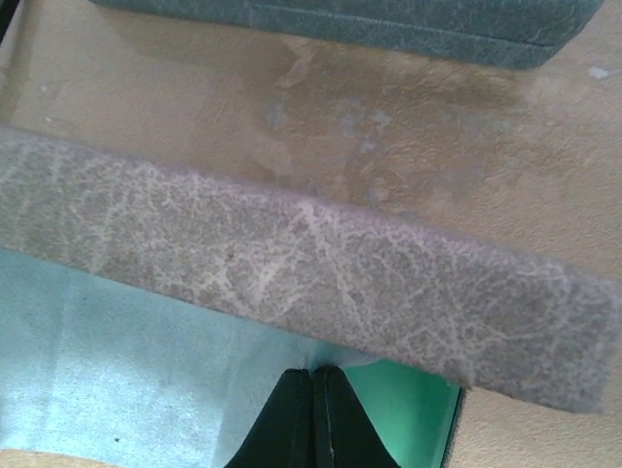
Q: Let me check the distance from the point at (144, 442) to the point at (66, 167).
A: 9.6 centimeters B: 19.0 centimeters
A: A
Q: What is the distance between the camera and the point at (66, 167)?
A: 9.0 centimeters B: 13.6 centimeters C: 5.9 centimeters
A: C
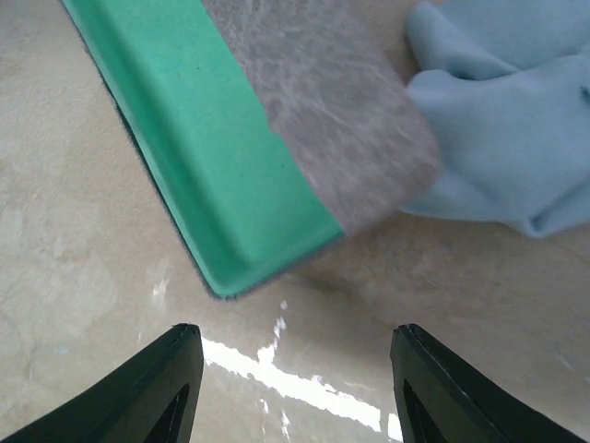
Q: Let me check the distance from the point at (250, 257) to the point at (96, 98).
A: 24.5 centimeters B: 15.5 centimeters C: 9.8 centimeters
A: C
Q: What is the distance between the camera and the point at (159, 173)?
A: 6.2 centimeters B: 13.0 centimeters
A: B
